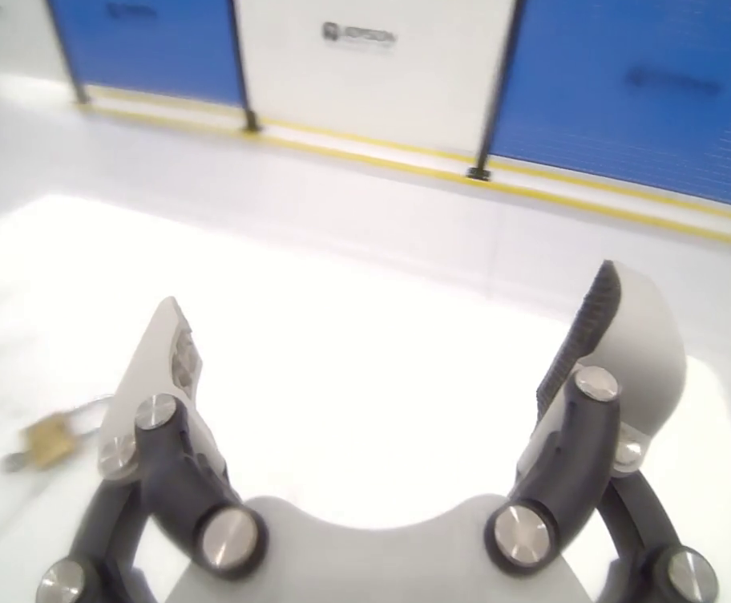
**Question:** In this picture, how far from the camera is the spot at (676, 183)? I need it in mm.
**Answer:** 1755

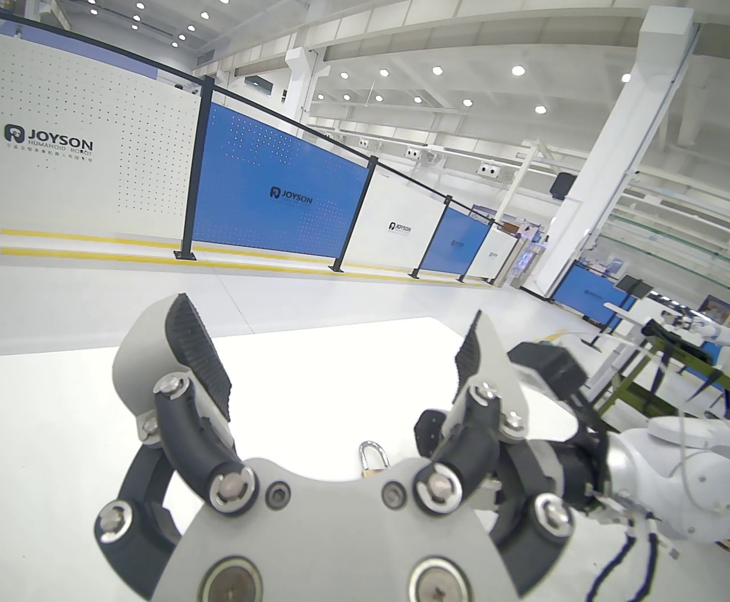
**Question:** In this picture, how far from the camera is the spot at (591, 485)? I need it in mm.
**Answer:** 212

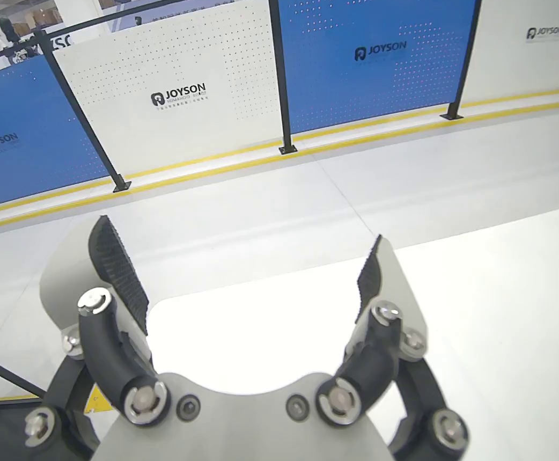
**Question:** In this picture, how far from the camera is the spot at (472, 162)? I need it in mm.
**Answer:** 1737

